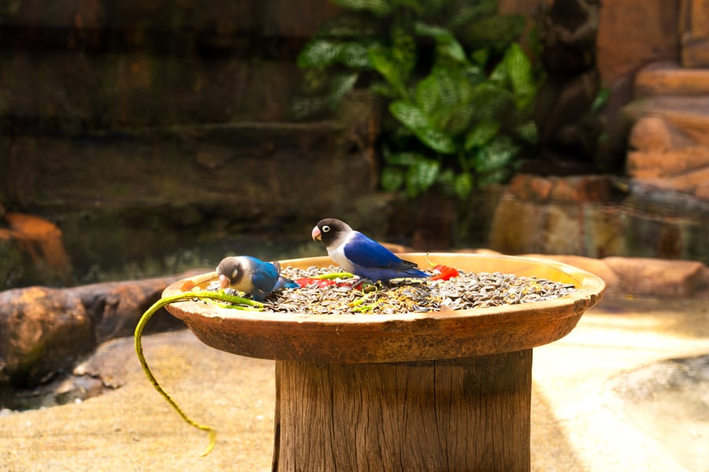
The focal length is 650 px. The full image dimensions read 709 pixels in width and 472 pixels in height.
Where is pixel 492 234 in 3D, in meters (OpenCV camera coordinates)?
(1.53, -0.02, 7.19)

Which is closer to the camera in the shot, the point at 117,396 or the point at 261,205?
the point at 117,396

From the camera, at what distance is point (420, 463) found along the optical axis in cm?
177

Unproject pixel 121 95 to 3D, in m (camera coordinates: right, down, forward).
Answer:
(-2.62, -1.58, 7.30)

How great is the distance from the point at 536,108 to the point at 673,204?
2289 millimetres

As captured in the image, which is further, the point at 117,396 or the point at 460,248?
the point at 460,248

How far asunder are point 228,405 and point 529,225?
4220 millimetres

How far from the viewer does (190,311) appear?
1.75 meters

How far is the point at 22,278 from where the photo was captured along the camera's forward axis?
19.0 feet

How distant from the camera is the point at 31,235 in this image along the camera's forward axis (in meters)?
6.18

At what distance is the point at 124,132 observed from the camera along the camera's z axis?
7273 mm

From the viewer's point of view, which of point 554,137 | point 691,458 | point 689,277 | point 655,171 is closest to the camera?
point 691,458

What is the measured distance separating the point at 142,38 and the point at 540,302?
663cm

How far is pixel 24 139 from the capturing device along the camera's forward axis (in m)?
6.84

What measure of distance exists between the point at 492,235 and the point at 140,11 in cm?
461

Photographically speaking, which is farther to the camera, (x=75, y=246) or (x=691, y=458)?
(x=75, y=246)

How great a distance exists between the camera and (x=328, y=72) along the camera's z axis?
8.06 meters

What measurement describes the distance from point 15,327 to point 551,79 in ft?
20.5

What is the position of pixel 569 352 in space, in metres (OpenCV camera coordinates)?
(1.24, 0.67, 3.73)

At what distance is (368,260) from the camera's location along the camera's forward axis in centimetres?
200

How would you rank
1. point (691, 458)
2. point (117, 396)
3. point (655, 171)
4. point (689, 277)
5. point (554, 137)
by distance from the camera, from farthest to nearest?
1. point (554, 137)
2. point (655, 171)
3. point (689, 277)
4. point (117, 396)
5. point (691, 458)

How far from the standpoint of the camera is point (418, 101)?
754cm

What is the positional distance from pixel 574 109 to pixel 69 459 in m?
6.42
